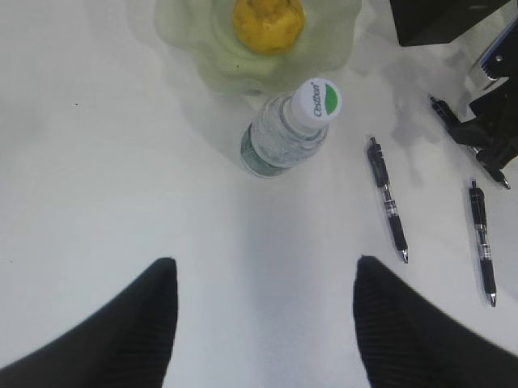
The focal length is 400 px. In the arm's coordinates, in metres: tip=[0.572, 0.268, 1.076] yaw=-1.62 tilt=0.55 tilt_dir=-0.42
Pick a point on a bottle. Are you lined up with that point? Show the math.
Bottle: at (286, 132)
Where the gripper would land: (201, 249)
Gap right in the image ≈ 0.052 m
Gap up in the image ≈ 0.092 m
Image right, in the arm's axes = (cos(yaw), sin(yaw)) = (cos(-1.62), sin(-1.62)) = (-0.049, -0.999)
Image up, in the arm's axes = (-sin(yaw), cos(yaw)) = (0.999, -0.049)
Move = gap right × image right + gap up × image up = 0.052 × (-0.049, -0.999) + 0.092 × (0.999, -0.049) = (0.089, -0.056) m
Target = tip + move = (0.572, 0.268) + (0.089, -0.056) = (0.661, 0.212) m
Distance to move = √(0.089² + (-0.056)²) = 0.105 m
Lined up (within 0.02 m)? 0.105 ≥ 0.02, so no
